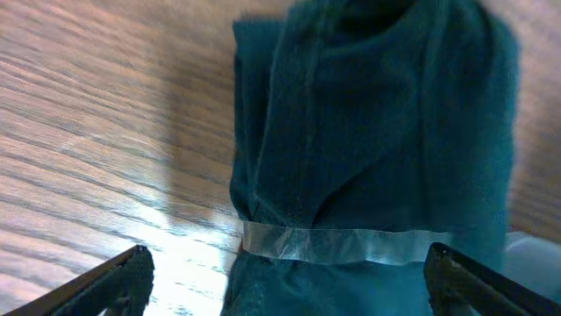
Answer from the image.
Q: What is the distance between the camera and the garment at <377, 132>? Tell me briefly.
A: Close to 11.6 cm.
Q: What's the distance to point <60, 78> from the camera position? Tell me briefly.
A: Maybe 12.2 cm.
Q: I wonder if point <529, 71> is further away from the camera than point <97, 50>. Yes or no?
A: Yes.
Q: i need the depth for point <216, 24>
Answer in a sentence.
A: It's about 12.5 cm away.
